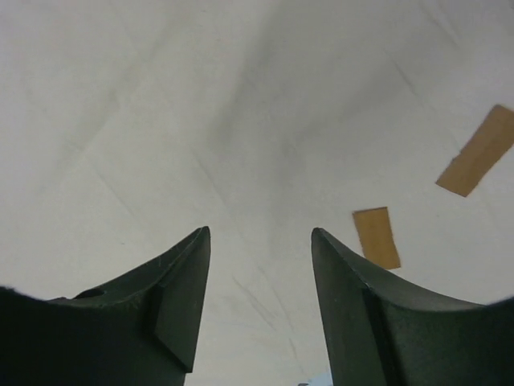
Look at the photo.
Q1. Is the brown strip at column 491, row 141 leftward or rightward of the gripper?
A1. The answer is right.

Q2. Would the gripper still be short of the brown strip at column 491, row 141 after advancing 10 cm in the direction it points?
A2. No.

